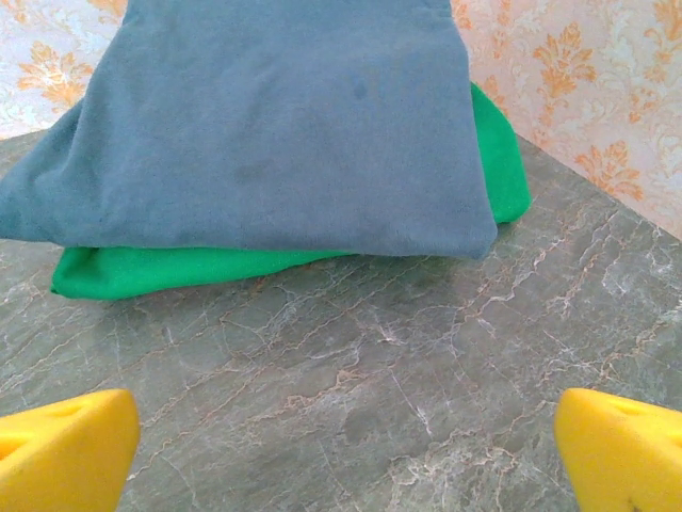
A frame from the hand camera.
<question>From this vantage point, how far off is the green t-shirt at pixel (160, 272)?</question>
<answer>0.192 m</answer>
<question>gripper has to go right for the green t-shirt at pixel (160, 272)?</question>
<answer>no</answer>
